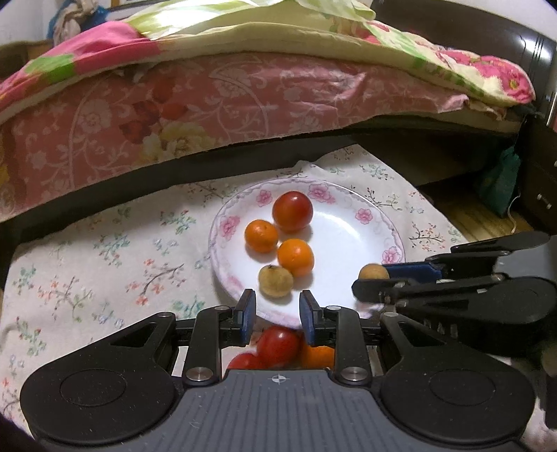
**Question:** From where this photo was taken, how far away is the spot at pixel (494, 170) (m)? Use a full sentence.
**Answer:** The spot at pixel (494, 170) has a depth from the camera of 0.821 metres.

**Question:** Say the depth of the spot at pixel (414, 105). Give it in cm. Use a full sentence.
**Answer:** Along the camera's viewing axis, the spot at pixel (414, 105) is 40.3 centimetres out.

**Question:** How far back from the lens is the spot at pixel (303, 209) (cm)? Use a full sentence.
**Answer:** Along the camera's viewing axis, the spot at pixel (303, 209) is 25.7 centimetres out.

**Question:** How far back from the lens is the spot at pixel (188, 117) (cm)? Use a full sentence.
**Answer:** Along the camera's viewing axis, the spot at pixel (188, 117) is 26.8 centimetres out.

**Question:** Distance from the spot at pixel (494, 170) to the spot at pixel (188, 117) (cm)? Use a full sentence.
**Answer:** The estimated distance from the spot at pixel (494, 170) to the spot at pixel (188, 117) is 116.5 centimetres.

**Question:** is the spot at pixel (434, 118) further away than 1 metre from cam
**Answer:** no

